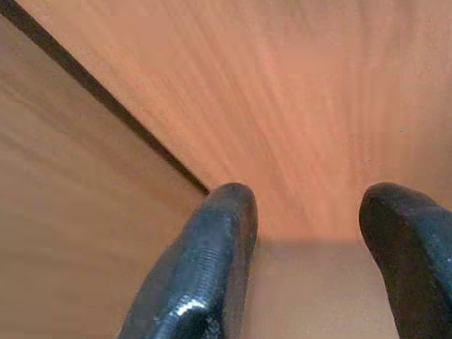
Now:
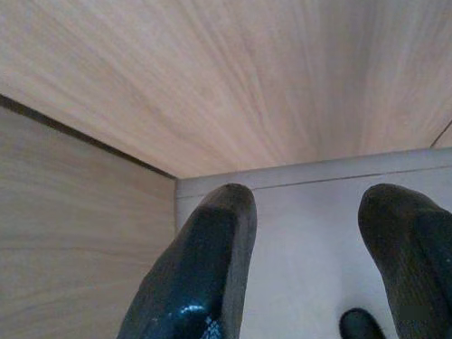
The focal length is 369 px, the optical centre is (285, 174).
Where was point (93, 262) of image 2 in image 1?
hidden
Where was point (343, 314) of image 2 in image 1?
out of view
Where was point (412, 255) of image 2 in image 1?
on the gripper
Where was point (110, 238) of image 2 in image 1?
hidden
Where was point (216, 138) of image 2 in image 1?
[313, 223]
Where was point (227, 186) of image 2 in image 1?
on the gripper
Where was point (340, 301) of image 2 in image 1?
out of view
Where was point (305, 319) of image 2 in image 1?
out of view
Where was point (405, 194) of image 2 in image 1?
on the gripper
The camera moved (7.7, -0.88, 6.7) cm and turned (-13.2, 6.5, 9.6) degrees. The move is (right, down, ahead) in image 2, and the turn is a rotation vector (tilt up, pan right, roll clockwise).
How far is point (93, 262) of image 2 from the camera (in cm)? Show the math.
Same point in image 1: hidden, so can't triangulate
Depth by eye ≈ 45.8 cm
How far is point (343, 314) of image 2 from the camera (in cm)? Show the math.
Same point in image 1: out of view, so can't triangulate
Depth by eye ≈ 65.7 cm
